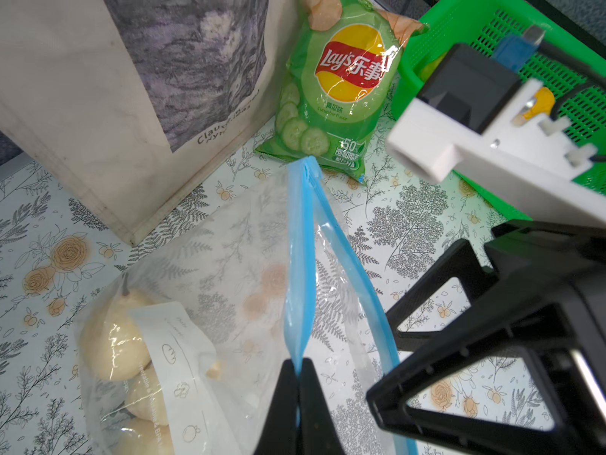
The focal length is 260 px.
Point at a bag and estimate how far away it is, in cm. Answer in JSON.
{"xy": [344, 60], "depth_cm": 28.8}
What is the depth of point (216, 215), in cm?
34.0
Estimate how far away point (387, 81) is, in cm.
29.4
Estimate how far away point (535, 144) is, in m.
0.096
